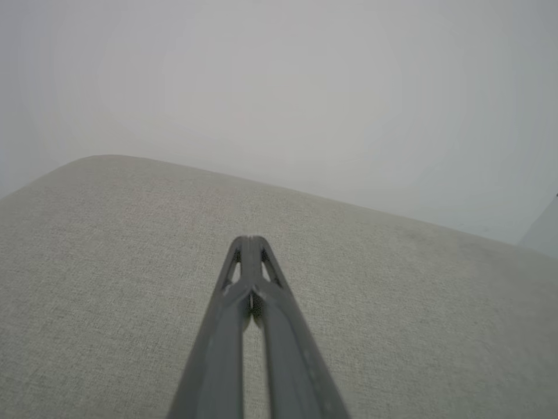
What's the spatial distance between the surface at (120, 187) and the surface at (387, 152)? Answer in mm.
Around 541 mm.
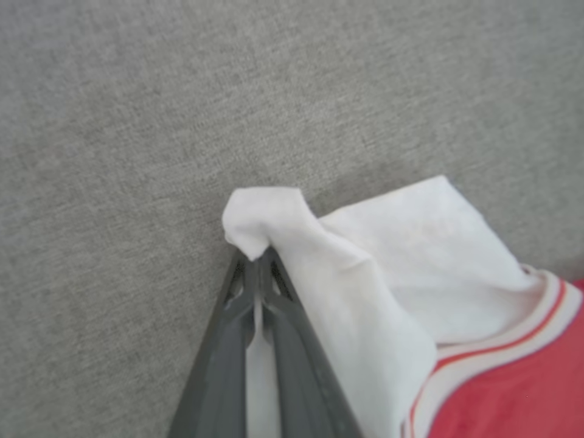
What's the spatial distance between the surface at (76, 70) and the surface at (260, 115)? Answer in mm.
Around 68 mm.
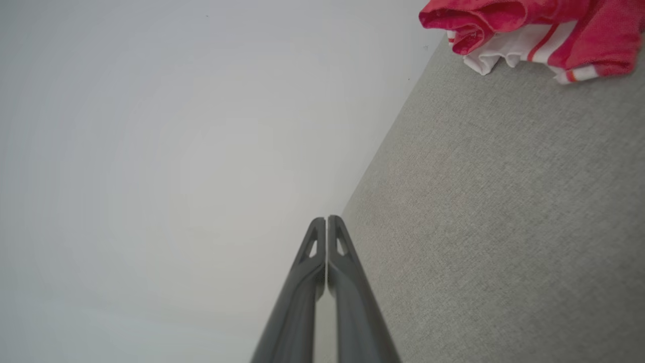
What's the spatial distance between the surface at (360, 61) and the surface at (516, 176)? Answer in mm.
Around 427 mm.
